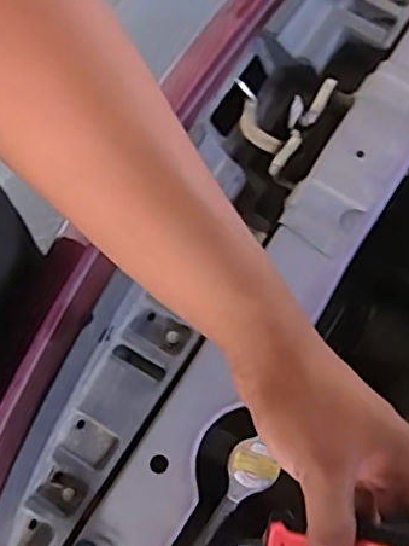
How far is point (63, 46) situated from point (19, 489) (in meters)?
0.397

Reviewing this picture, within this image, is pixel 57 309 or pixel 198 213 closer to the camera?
pixel 198 213

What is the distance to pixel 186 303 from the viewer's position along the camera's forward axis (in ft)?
1.107

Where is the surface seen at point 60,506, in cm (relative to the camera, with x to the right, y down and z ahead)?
(-12.2, 19.8, 56.2)

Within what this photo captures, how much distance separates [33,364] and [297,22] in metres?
0.402

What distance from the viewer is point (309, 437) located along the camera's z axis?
0.311 metres

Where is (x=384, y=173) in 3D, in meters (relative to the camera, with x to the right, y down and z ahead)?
(0.162, -0.089, 0.610)

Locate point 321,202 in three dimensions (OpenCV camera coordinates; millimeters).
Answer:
(104, -62, 602)

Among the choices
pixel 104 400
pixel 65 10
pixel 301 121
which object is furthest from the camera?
pixel 301 121

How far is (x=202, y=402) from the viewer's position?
568 millimetres

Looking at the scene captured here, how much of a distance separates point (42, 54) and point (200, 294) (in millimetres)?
124

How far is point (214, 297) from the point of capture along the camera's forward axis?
0.322 meters

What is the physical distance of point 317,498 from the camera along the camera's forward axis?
1.020 feet

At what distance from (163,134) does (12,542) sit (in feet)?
1.317

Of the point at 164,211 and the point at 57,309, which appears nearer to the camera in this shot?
the point at 164,211

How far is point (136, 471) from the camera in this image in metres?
0.555

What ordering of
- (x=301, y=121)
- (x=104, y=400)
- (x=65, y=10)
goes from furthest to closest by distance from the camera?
1. (x=301, y=121)
2. (x=104, y=400)
3. (x=65, y=10)

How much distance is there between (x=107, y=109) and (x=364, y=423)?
188 millimetres

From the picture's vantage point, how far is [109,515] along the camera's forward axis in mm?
545

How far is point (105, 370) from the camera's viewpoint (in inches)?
23.23

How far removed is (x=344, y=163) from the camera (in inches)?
24.35

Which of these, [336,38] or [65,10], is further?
[336,38]

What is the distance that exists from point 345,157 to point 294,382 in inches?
13.84
